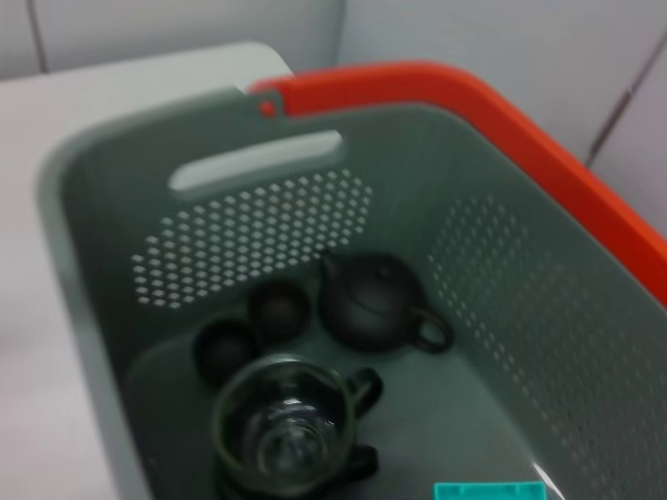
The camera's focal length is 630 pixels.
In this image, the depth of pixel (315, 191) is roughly 41.7 cm.
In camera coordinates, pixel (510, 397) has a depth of 44.8 cm.
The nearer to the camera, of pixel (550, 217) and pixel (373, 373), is pixel (550, 217).
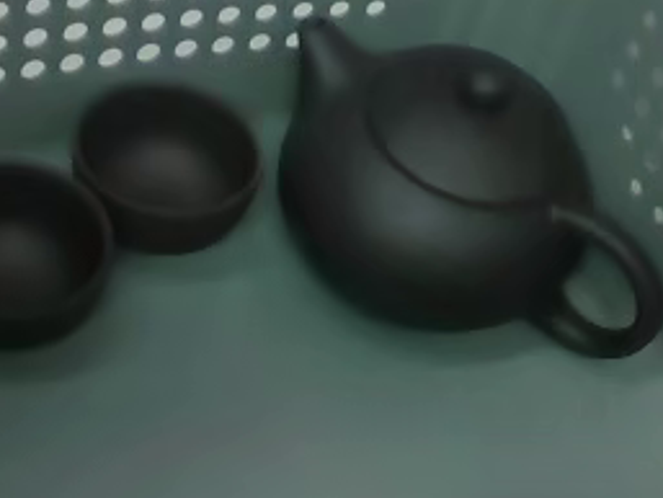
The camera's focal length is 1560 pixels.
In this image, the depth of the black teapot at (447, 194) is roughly 36.6 cm.
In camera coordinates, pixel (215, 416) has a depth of 37.0 cm.
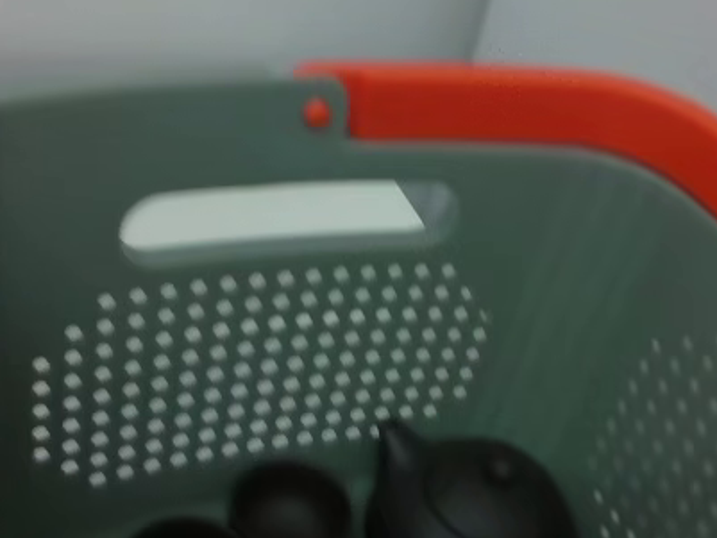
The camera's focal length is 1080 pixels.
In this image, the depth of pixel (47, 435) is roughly 35.6 cm.
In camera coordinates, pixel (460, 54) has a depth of 76.7 cm.
